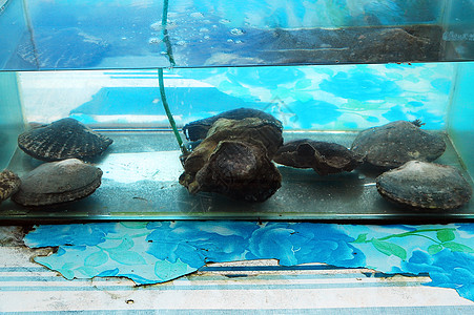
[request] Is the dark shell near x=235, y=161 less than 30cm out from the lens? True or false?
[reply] False.
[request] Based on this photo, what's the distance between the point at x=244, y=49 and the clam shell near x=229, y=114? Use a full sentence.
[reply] The Euclidean distance from the point at x=244, y=49 to the clam shell near x=229, y=114 measures 9.4cm.
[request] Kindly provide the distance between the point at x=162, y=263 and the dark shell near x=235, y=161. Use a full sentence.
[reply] The direct distance between the point at x=162, y=263 and the dark shell near x=235, y=161 works out to 13.2cm.
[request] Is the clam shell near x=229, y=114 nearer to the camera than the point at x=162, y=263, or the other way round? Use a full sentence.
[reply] From the camera's viewpoint, the closer of the point at x=162, y=263 and the clam shell near x=229, y=114 is the point at x=162, y=263.
